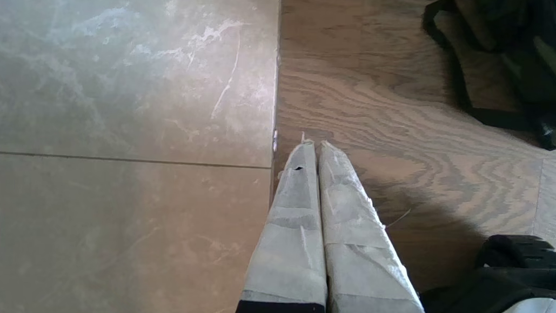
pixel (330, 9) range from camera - 54.7cm
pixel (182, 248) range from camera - 57.0cm
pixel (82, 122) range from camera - 57.4cm
